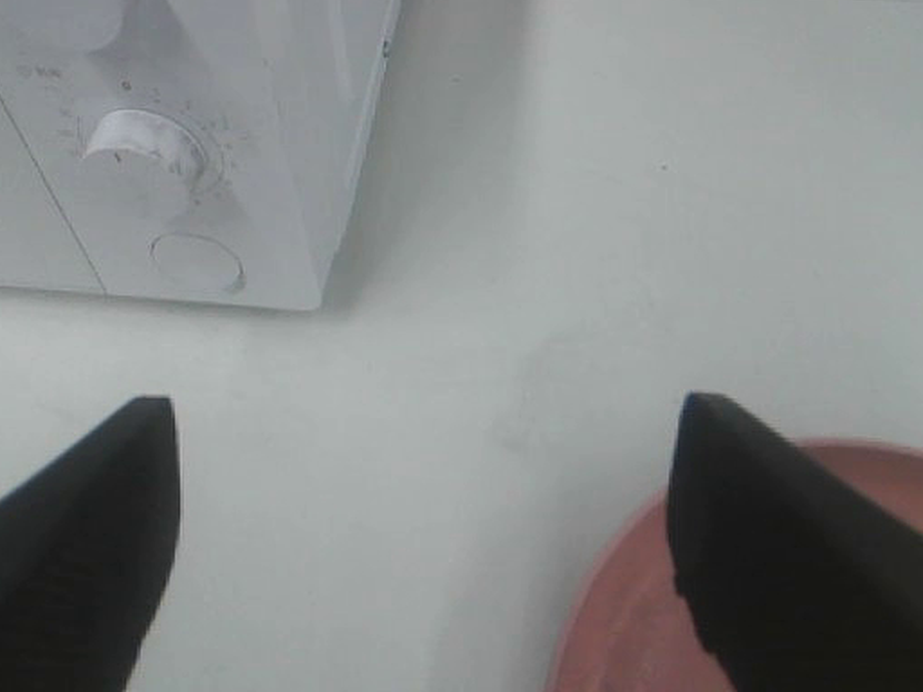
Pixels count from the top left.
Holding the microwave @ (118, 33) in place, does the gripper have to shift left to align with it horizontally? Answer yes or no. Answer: yes
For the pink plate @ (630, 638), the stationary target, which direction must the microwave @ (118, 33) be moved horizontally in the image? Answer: right
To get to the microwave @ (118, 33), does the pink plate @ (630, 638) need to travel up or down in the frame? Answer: up
